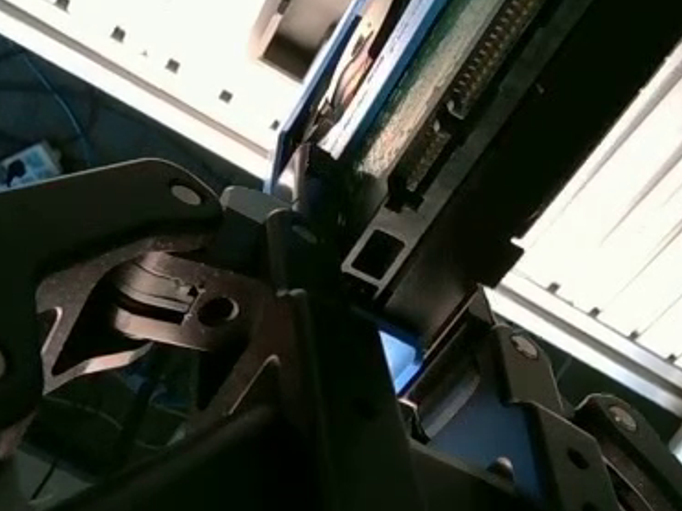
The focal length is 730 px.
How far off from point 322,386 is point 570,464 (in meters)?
0.037

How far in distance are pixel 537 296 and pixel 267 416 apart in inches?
19.67

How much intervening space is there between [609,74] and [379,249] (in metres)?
0.045

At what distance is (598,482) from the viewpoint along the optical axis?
9.7cm

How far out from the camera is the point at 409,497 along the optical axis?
7.8cm

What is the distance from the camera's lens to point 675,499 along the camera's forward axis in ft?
0.362

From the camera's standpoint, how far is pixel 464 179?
4.65 inches

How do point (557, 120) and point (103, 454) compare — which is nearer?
point (557, 120)

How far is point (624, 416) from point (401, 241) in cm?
4.8

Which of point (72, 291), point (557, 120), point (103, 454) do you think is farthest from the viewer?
point (103, 454)

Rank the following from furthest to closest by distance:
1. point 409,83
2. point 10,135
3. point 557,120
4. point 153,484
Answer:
point 10,135 → point 409,83 → point 557,120 → point 153,484

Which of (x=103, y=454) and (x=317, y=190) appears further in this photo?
(x=103, y=454)

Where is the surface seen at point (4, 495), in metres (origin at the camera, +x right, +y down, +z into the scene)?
(-0.033, 0.024, 0.069)

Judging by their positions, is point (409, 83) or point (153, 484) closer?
point (153, 484)

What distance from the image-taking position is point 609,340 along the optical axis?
577 mm

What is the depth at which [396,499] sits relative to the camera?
77 mm

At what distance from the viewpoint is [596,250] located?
21.22 inches

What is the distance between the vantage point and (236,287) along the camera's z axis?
0.372 ft

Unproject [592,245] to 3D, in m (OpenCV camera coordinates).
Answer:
(0.182, -0.007, 0.537)

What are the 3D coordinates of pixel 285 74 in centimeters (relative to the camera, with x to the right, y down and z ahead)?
(-3.3, -10.8, 43.7)

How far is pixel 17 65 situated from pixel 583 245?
3.843 feet

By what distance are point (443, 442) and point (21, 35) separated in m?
0.454

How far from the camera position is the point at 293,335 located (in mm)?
94
